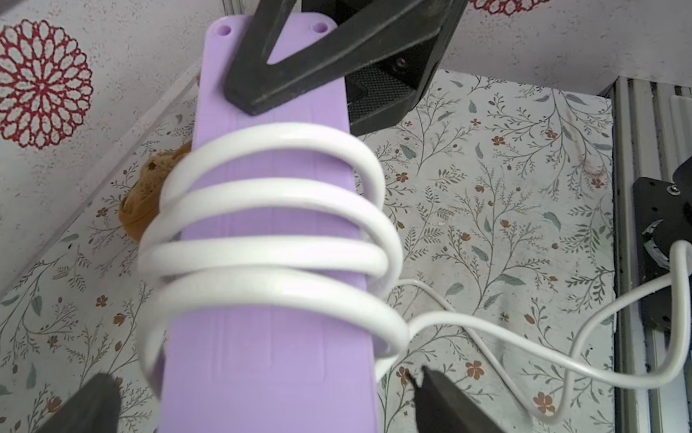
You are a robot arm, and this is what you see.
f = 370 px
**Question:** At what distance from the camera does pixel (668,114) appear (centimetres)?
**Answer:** Approximately 62.3 centimetres.

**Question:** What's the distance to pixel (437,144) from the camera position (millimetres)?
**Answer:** About 587 millimetres.

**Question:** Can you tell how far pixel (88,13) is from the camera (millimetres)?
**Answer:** Depth: 450 millimetres.

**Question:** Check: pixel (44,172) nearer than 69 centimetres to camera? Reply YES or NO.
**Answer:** YES

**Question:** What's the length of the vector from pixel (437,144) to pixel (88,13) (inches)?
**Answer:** I get 21.5 inches.

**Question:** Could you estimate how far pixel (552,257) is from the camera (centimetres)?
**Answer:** Estimated at 49.5 centimetres.

